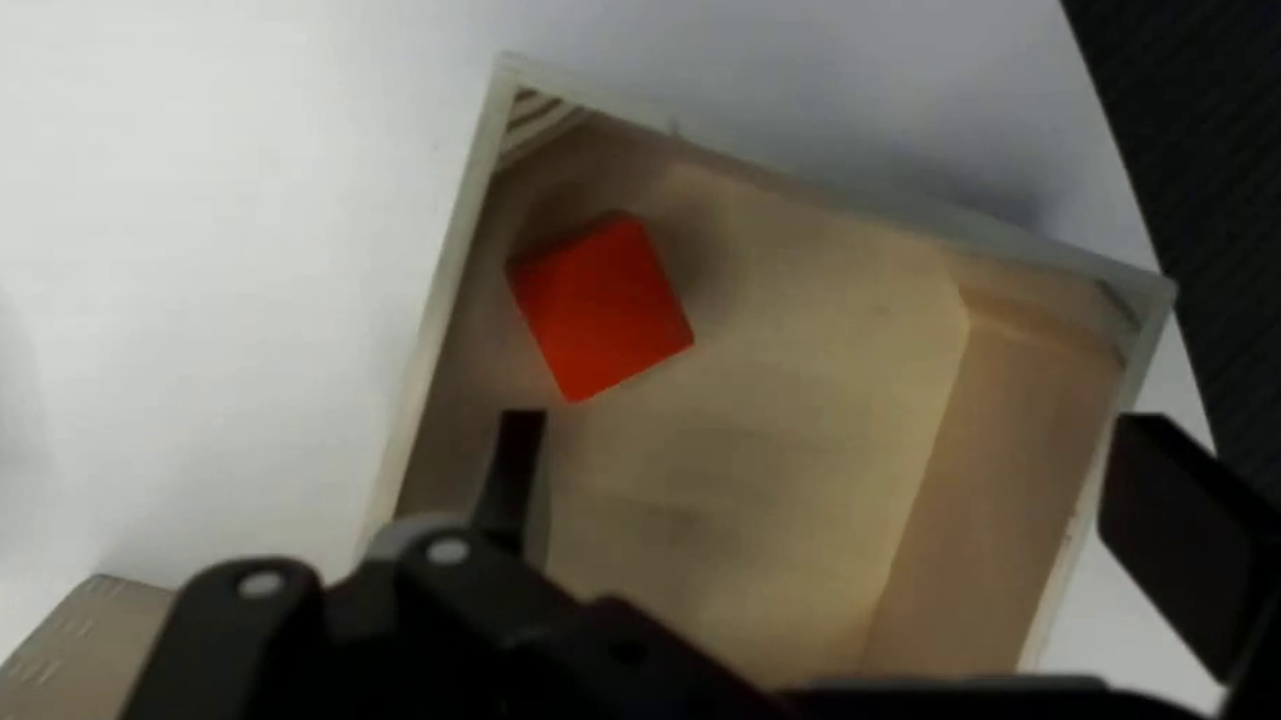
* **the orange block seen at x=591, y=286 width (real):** 1.2 inches
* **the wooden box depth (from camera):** 10.1 inches
